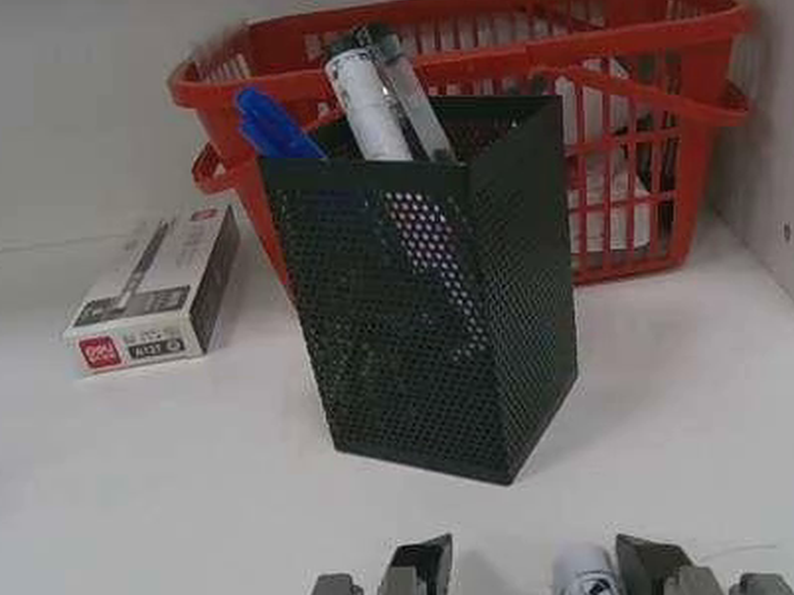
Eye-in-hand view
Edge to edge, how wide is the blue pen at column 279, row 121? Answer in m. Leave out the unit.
0.014
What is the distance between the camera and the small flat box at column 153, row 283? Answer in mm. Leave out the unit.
376
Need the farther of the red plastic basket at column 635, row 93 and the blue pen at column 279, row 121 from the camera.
red plastic basket
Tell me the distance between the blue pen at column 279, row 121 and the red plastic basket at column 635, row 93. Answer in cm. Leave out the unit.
14.7
